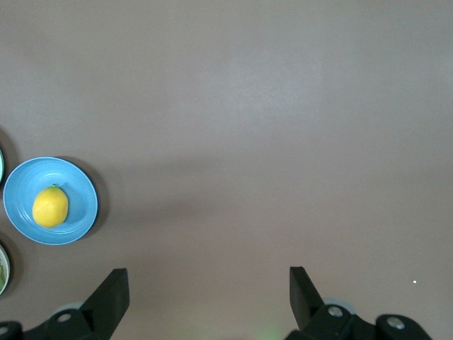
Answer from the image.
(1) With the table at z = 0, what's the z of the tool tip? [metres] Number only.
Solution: 0.454
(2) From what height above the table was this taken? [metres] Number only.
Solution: 0.604
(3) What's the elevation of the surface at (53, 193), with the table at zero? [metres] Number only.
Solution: 0.041
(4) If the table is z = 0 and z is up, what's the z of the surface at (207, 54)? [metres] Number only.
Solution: 0.000
